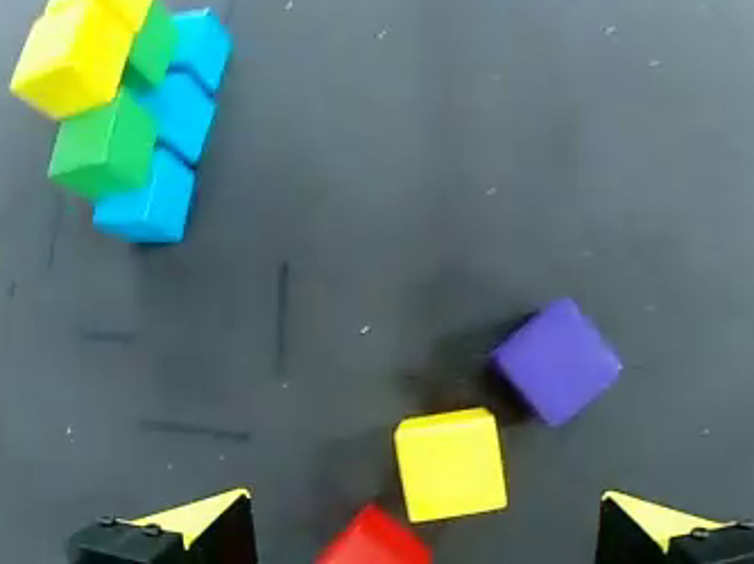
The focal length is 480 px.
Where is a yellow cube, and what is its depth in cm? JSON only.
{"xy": [449, 451], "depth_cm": 14.2}
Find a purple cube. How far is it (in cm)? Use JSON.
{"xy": [560, 361], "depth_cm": 14.3}
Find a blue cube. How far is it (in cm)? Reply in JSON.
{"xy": [146, 214], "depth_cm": 15.3}
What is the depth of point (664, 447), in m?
0.17
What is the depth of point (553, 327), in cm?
14.4
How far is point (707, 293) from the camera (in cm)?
17.3
